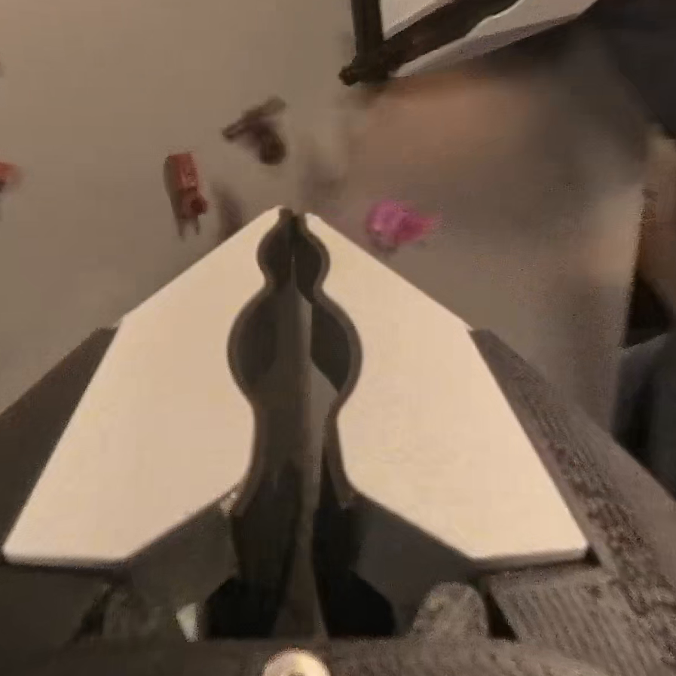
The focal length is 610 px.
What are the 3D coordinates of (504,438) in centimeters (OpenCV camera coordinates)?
(2.1, 1.2, 8.1)

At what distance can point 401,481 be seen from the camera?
75mm

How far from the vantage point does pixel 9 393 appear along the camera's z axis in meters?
0.105

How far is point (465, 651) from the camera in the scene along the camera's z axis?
0.057 m

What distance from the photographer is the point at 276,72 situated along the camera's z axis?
156 mm

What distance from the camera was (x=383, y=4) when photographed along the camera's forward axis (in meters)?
0.155

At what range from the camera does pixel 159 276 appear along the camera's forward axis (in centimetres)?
12.8

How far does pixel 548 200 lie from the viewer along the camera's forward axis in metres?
0.265

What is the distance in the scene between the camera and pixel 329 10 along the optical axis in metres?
0.173

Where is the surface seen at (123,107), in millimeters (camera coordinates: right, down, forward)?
(-46, -50, 123)

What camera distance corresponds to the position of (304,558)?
5.98 inches
